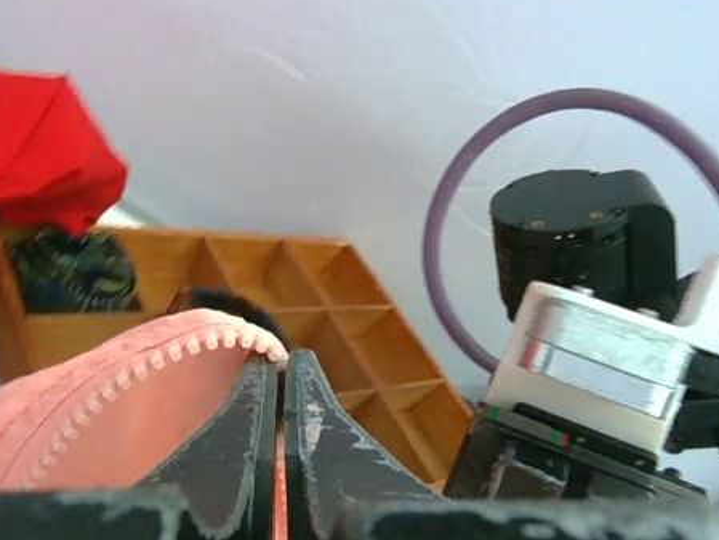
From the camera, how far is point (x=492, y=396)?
Roughly 25.4 cm.

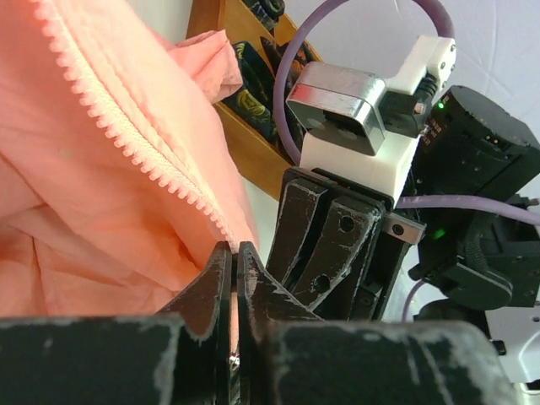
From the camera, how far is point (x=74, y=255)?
Roughly 17.3 cm.

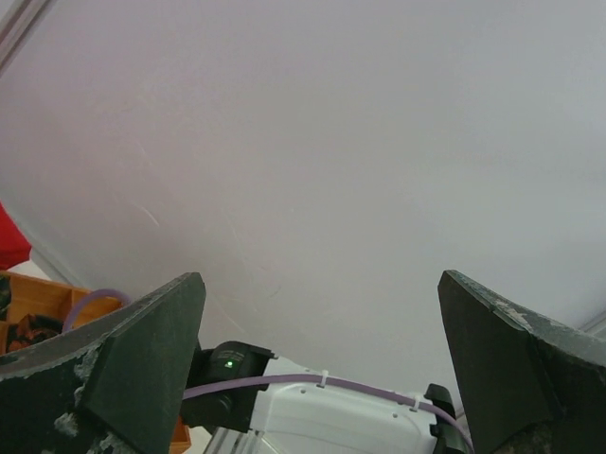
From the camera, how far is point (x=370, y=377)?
Roughly 75.5 cm.

